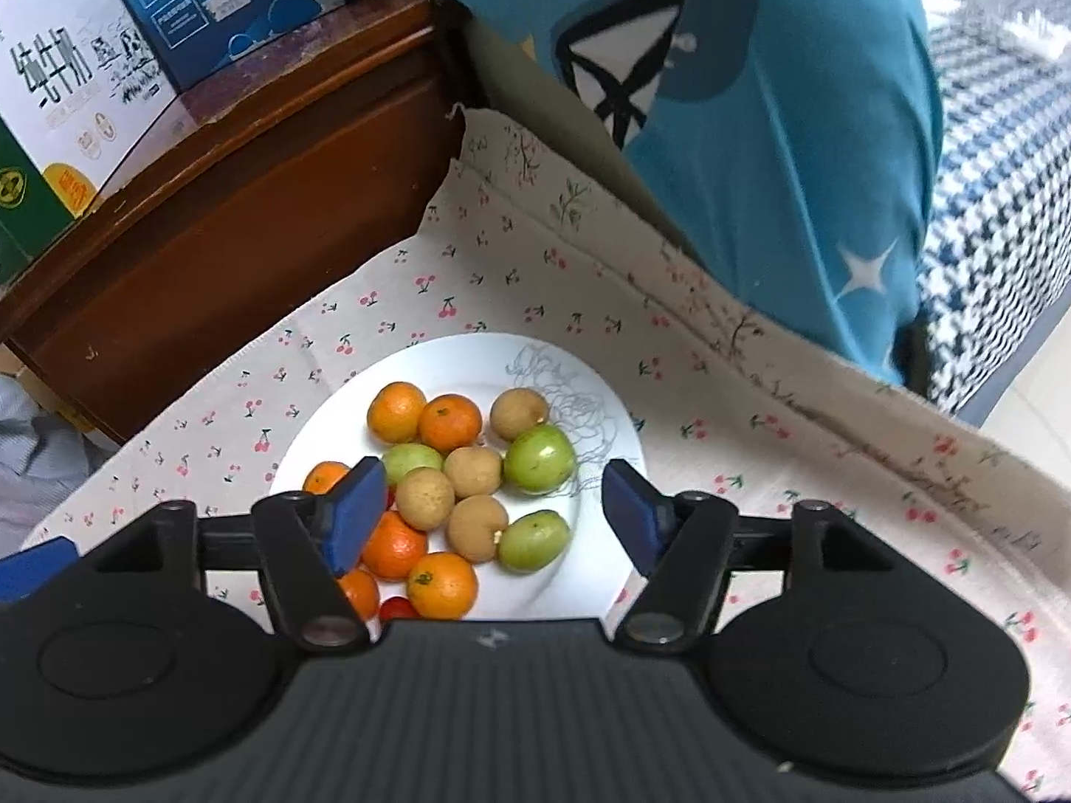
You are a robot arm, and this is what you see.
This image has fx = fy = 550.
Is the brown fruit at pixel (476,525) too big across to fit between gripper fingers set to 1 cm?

yes

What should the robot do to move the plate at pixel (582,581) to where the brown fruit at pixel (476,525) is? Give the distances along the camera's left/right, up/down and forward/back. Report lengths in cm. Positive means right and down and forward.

-4.4, -2.0, 1.6

